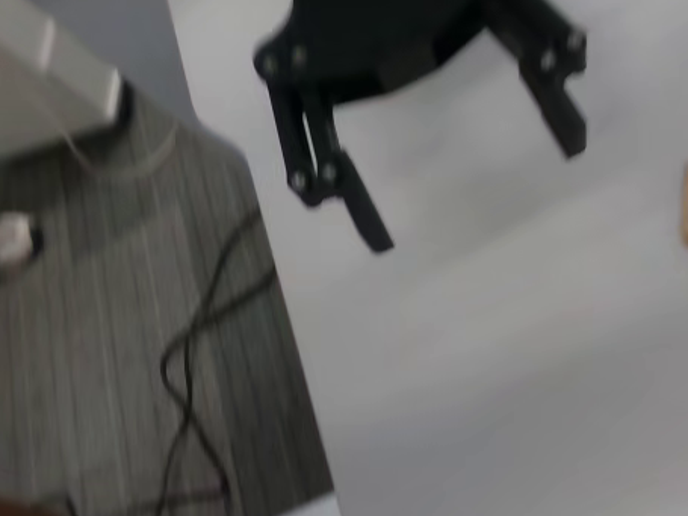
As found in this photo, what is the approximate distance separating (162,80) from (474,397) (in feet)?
2.527

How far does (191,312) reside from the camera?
1594 mm

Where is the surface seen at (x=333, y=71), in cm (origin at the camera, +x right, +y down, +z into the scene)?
(-0.3, -6.1, 29.9)

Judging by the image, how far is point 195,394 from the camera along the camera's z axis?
1508 millimetres

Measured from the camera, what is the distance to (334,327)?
424 mm

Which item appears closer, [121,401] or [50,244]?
[121,401]

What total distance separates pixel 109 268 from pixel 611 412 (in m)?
1.505

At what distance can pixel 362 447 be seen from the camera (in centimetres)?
39.0

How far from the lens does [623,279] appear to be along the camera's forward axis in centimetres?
36.3

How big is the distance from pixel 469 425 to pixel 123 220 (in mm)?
1507

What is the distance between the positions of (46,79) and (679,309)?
5.377 ft

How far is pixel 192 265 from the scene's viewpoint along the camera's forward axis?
1636mm

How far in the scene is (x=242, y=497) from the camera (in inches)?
54.39

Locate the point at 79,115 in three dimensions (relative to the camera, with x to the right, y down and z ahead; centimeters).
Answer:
(-53.6, -28.9, 189.1)

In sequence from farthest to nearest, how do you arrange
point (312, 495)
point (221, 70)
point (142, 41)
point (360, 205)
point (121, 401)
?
point (121, 401), point (312, 495), point (142, 41), point (221, 70), point (360, 205)

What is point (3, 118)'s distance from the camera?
6.178ft

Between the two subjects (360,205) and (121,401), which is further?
(121,401)

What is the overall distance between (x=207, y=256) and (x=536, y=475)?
4.337 feet

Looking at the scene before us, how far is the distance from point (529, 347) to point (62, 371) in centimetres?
145.5

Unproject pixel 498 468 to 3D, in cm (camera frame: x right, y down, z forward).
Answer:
(6.0, 8.2, 35.5)

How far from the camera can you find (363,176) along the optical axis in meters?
0.453

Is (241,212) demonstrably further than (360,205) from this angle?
Yes

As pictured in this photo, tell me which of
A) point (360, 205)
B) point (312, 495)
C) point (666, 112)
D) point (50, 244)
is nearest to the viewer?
point (360, 205)
